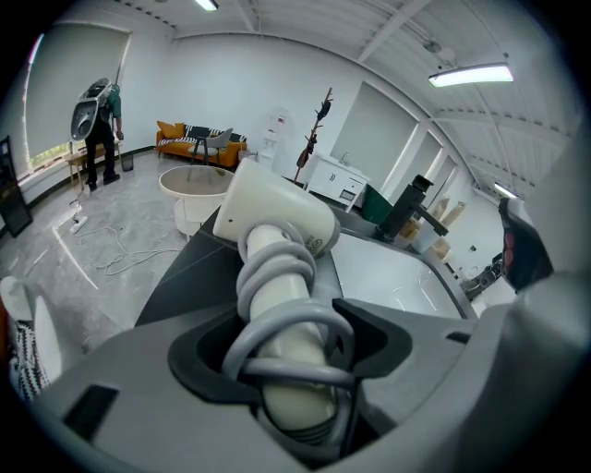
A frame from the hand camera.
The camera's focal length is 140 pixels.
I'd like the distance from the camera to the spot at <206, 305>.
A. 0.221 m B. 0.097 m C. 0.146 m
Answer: B
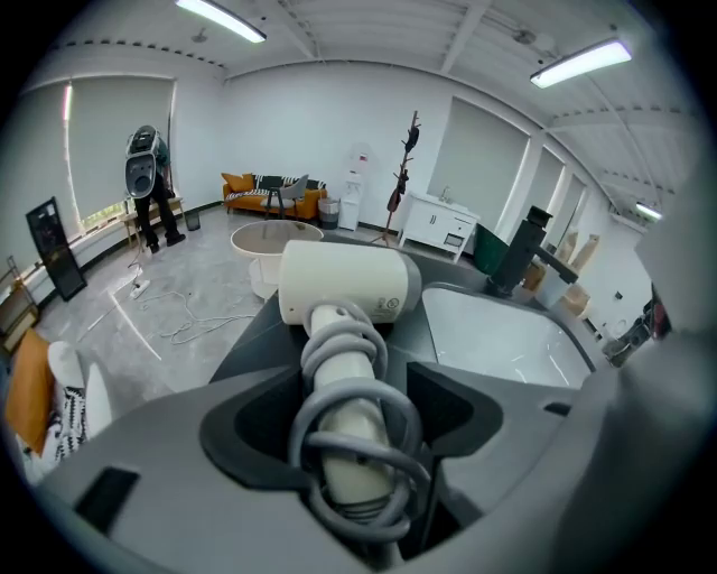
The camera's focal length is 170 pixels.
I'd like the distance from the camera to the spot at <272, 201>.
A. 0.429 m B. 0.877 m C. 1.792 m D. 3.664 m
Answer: C
